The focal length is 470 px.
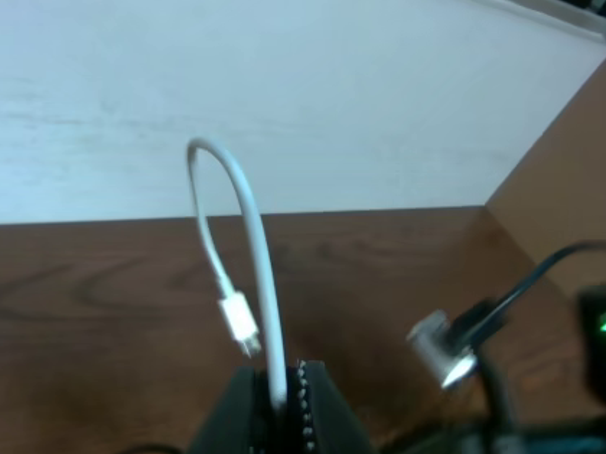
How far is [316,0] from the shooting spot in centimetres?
47.9

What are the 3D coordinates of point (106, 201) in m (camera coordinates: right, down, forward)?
(-0.233, -0.031, 0.542)

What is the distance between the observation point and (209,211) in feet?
2.08

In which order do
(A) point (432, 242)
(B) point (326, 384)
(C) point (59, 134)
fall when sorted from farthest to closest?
(A) point (432, 242)
(C) point (59, 134)
(B) point (326, 384)

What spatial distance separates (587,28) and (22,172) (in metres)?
0.81

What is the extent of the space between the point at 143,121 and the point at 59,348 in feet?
0.79

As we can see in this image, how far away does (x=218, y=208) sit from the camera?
25.11 inches

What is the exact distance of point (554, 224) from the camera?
86.6 cm

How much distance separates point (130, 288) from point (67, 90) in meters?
0.22

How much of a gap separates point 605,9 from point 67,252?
87.7cm

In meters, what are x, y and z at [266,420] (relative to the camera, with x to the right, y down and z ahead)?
(-0.006, 0.032, 0.078)

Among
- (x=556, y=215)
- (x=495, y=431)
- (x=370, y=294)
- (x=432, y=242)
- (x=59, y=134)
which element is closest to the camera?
(x=495, y=431)

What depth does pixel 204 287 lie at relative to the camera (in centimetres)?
55.2

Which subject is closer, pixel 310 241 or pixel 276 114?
pixel 276 114

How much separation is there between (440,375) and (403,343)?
342 millimetres

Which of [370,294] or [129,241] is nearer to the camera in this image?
[129,241]

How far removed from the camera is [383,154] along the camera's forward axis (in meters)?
0.72

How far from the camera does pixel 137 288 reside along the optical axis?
0.51m

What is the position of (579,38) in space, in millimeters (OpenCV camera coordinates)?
(419, -288, 724)

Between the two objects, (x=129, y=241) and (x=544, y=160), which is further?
(x=544, y=160)

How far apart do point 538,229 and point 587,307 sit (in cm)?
69.7

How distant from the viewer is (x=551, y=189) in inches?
34.15

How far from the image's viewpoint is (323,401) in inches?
2.93
